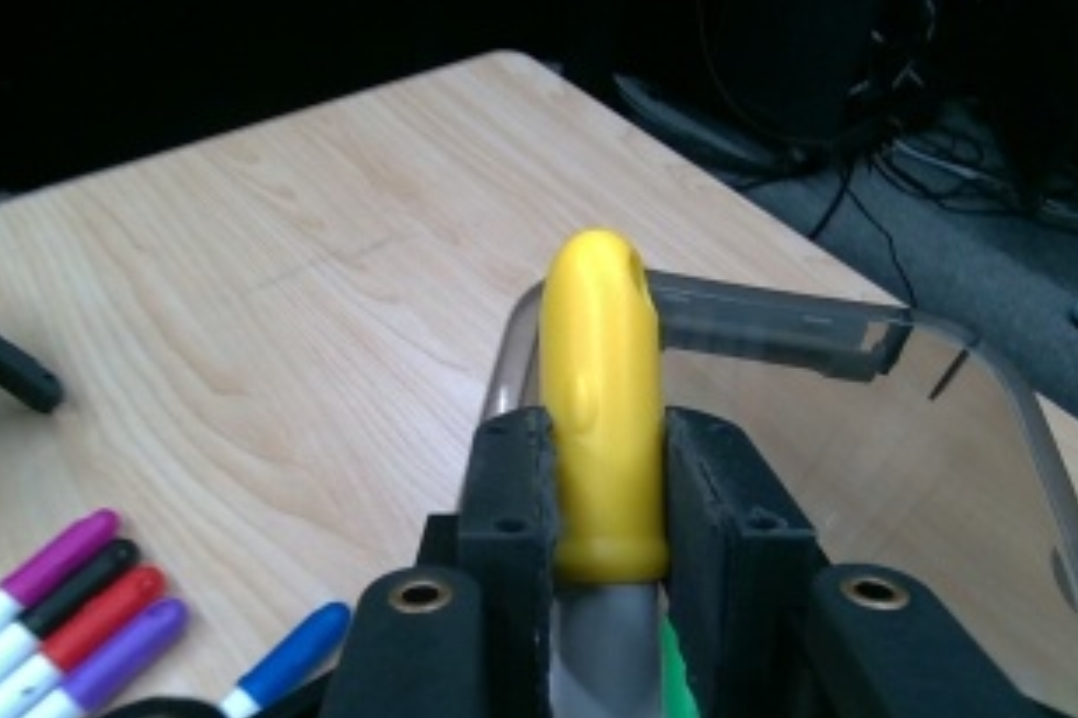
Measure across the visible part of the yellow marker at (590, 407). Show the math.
Actual size ≈ 1.6 cm
Opposite edges: (549, 410), (661, 402)
Size in the image = √((661 - 549)² + (410 - 402)²) = 112 px
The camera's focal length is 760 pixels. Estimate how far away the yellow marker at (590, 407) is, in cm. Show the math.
Distance from the camera = focal length · actual size / size in the image = 760 · 1.6 / 112 = 10.9 cm
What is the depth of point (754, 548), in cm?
7.3
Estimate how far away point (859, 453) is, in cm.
29.2
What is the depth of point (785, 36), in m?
1.436
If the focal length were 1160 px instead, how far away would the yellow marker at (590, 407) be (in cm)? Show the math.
Distance from the camera = focal length · actual size / size in the image = 1160 · 1.6 / 112 = 16.6 cm
